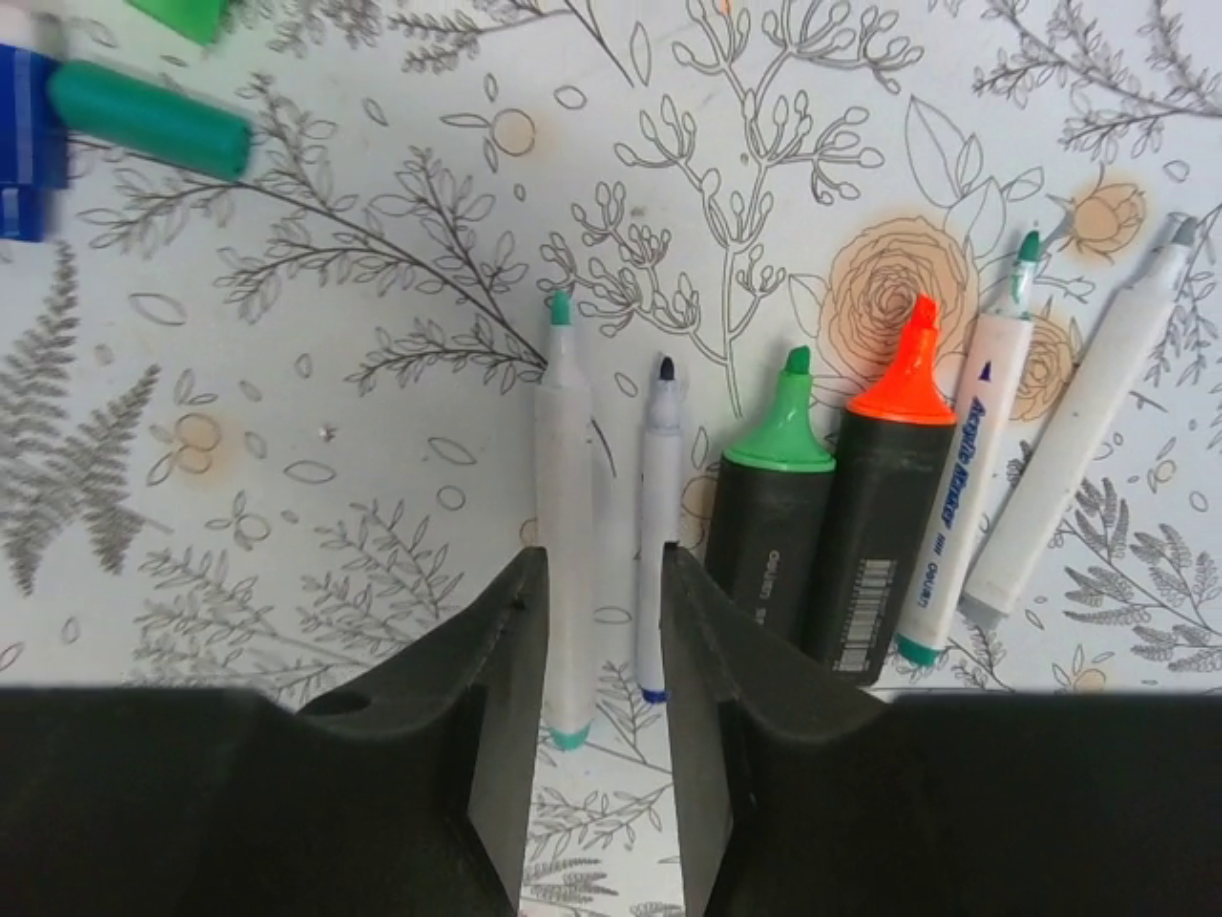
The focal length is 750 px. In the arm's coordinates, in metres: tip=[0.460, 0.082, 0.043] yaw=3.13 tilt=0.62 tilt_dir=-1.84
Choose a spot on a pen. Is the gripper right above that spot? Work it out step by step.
Pen: pixel (663, 434)
Where the gripper would land: (582, 510)
Error right in the image ≈ 0.018 m
Error up in the image ≈ 0.019 m
Image right, in the arm's axes = (cos(yaw), sin(yaw)) = (cos(3.13), sin(3.13)) = (-1.000, 0.012)
Image up, in the arm's axes = (-sin(yaw), cos(yaw)) = (-0.012, -1.000)
Move = error right × image right + error up × image up = 0.018 × (-1.000, 0.012) + 0.019 × (-0.012, -1.000) = (-0.018, -0.019) m
Target = tip + move = (0.460, 0.082) + (-0.018, -0.019) = (0.442, 0.063) m
Length of the move = √((-0.018)² + (-0.019)²) = 0.026 m
Lined up (within 0.02 m)? 0.026 ≥ 0.02, so no
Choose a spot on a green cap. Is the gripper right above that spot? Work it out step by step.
Green cap: pixel (783, 444)
Where the gripper would land: (582, 510)
Error right in the image ≈ 0.044 m
Error up in the image ≈ 0.018 m
Image right, in the arm's axes = (cos(yaw), sin(yaw)) = (cos(3.13), sin(3.13)) = (-1.000, 0.012)
Image up, in the arm's axes = (-sin(yaw), cos(yaw)) = (-0.012, -1.000)
Move = error right × image right + error up × image up = 0.044 × (-1.000, 0.012) + 0.018 × (-0.012, -1.000) = (-0.044, -0.017) m
Target = tip + move = (0.460, 0.082) + (-0.044, -0.017) = (0.416, 0.065) m
Length of the move = √((-0.044)² + (-0.017)²) = 0.047 m
Lined up (within 0.02 m)? 0.047 ≥ 0.02, so no
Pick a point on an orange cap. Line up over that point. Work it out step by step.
Orange cap: pixel (905, 396)
Where the gripper would land: (582, 510)
Error right in the image ≈ 0.073 m
Error up in the image ≈ 0.028 m
Image right, in the arm's axes = (cos(yaw), sin(yaw)) = (cos(3.13), sin(3.13)) = (-1.000, 0.012)
Image up, in the arm's axes = (-sin(yaw), cos(yaw)) = (-0.012, -1.000)
Move = error right × image right + error up × image up = 0.073 × (-1.000, 0.012) + 0.028 × (-0.012, -1.000) = (-0.073, -0.027) m
Target = tip + move = (0.460, 0.082) + (-0.073, -0.027) = (0.387, 0.055) m
Length of the move = √((-0.073)² + (-0.027)²) = 0.078 m
Lined up before moving (within 0.02 m)? 0.078 ≥ 0.02, so no
